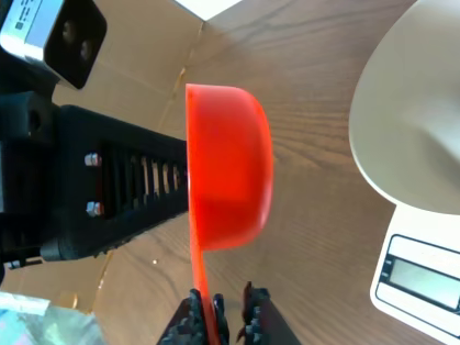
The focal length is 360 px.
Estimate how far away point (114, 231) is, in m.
0.150
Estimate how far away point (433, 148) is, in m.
0.253
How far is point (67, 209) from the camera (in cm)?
14.3
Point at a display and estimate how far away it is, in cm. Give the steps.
Position in the image: (429, 284)
Endpoints: (421, 294), (430, 269)
Span in the image = √((430 − 421)² + (294 − 269)²) = 27 px
Actual span ≈ 1.9 cm
Depth = focal length × actual span ÷ span in the image = 360 × 1.9 ÷ 27 = 25.3 cm
